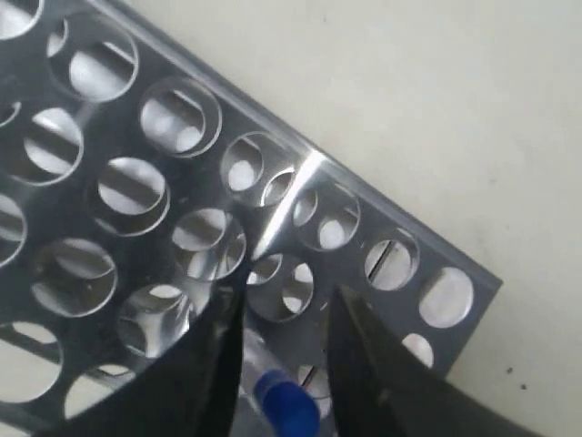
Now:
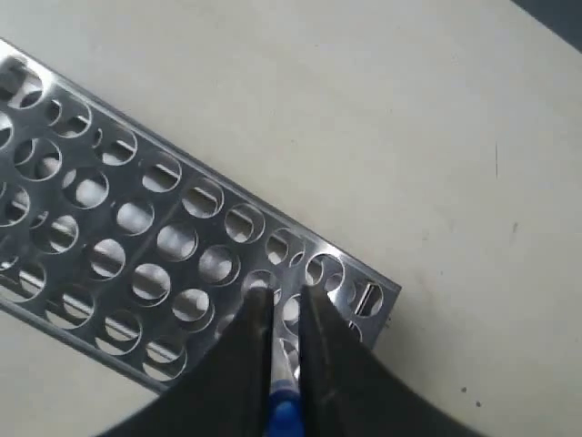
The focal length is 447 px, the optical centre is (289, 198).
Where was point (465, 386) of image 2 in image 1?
[512, 367]
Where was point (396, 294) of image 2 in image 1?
[493, 292]
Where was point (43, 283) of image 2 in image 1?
out of view
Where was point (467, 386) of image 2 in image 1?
[516, 368]
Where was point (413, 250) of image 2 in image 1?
[476, 196]
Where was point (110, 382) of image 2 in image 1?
[42, 370]
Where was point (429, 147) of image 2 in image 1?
[520, 47]
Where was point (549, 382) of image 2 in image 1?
out of view
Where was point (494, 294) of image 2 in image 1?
[567, 256]
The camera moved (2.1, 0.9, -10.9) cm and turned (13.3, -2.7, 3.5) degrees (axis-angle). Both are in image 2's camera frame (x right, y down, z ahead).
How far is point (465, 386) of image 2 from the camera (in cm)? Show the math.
In image 1: (512, 367)
Lens distortion: small
Without the rotation = (512, 367) rotated by (-13.3, 2.7, -3.5) degrees = (585, 489)
Shift in x = 585 - 465 = 120 px
Pixels from centre = 585 - 289 = 296 px
Depth = (focal length · move right - pixels from centre · move ahead) / shift = (447 · 2.1 - 296 · (-10.9)) / 120 = (938.7 - (-3226.4)) / 120 = 4165.1 / 120 = 34.7 cm
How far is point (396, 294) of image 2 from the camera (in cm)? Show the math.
In image 1: (493, 292)
Lens distortion: small
Without the rotation = (493, 292) rotated by (-13.3, 2.7, -3.5) degrees = (546, 397)
Shift in x = 546 - 396 = 150 px
Pixels from centre = 546 - 289 = 257 px
Depth = (focal length · move right - pixels from centre · move ahead) / shift = (447 · 2.1 - 257 · (-10.9)) / 150 = (938.7 - (-2801.3)) / 150 = 3740 / 150 = 24.9 cm
